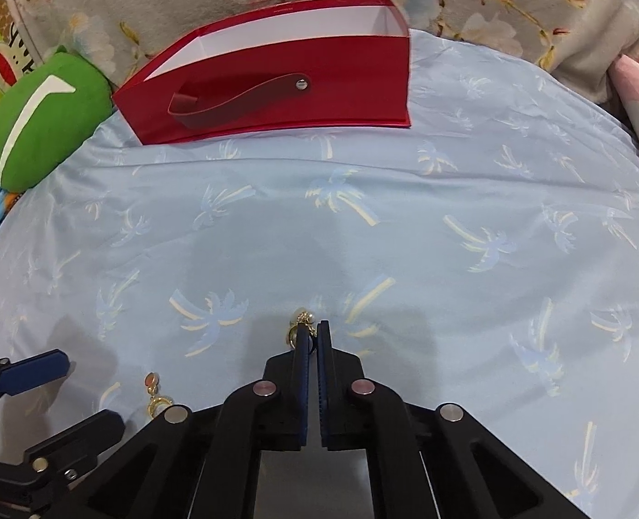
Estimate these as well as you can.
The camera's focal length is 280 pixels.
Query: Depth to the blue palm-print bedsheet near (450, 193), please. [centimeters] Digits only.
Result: 18
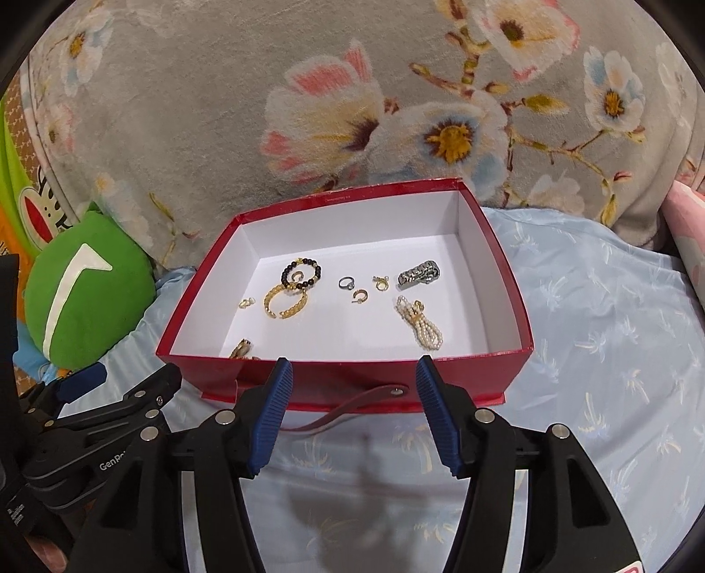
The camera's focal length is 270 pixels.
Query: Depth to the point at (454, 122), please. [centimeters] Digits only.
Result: 29
